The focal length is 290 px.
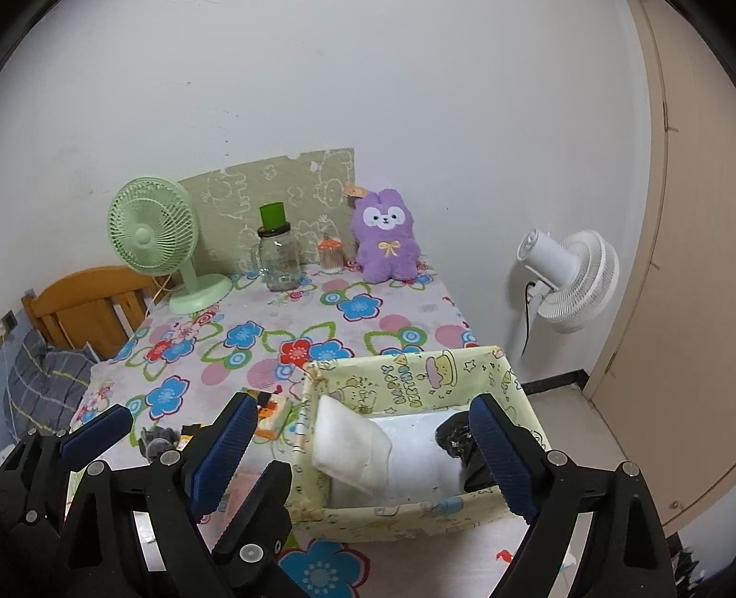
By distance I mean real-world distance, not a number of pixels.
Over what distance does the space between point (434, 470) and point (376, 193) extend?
0.610 m

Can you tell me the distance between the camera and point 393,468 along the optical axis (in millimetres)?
264

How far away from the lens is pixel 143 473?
56 mm

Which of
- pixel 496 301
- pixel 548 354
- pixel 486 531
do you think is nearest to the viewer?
pixel 486 531

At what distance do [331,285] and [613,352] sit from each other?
1.209 metres

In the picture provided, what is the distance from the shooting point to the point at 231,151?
59.4cm

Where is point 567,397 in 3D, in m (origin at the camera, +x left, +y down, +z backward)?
(-0.990, 0.467, -1.138)

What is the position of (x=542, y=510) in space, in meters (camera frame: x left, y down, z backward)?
(-0.043, 0.050, -0.047)

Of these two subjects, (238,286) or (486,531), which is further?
(238,286)

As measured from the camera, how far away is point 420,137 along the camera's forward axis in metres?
0.624

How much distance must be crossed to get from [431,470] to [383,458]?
0.055m

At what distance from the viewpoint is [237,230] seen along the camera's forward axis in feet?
2.280

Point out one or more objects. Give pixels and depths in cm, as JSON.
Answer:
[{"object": "yellow cartoon-printed box", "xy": [412, 377], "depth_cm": 28.9}, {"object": "folded white cloth", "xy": [350, 448], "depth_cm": 22.6}]

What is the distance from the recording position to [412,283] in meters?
0.624

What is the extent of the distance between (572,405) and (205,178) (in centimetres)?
168.3

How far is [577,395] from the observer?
3.715 feet

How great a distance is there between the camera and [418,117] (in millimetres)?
598

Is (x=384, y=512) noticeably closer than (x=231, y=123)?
Yes
